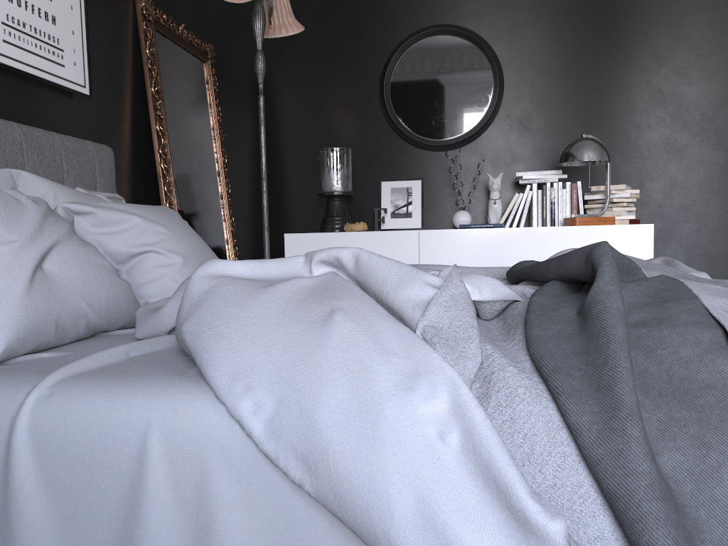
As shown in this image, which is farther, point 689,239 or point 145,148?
point 689,239

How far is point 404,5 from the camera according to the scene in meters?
4.72

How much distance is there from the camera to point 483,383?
41.1 inches

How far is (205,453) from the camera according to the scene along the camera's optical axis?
1088mm

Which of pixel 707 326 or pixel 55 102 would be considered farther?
pixel 55 102

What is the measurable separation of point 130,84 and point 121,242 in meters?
1.63

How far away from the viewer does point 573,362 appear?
3.32ft

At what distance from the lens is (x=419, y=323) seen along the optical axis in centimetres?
114

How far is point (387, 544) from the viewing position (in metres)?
0.91

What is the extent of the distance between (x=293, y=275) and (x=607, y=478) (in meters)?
0.84

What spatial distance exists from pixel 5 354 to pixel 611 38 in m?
4.49

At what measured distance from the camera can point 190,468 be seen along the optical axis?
1094 mm

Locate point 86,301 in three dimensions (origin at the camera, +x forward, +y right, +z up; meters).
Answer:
(1.61, -0.71, -0.04)

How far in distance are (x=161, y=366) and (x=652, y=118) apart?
428 centimetres

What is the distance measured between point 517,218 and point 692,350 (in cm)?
347

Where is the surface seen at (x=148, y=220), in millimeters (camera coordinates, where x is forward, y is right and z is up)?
(2211, -757, 228)

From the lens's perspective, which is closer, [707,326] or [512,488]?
[512,488]

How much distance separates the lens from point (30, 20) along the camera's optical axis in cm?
254

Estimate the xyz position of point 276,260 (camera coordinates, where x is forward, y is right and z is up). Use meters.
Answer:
(1.47, -0.20, 0.06)

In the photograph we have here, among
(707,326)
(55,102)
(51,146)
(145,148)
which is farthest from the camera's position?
(145,148)

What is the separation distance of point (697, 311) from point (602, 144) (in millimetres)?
3200

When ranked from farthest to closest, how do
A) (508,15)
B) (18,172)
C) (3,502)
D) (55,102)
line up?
(508,15), (55,102), (18,172), (3,502)

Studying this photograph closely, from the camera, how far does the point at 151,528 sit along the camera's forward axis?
1100 millimetres
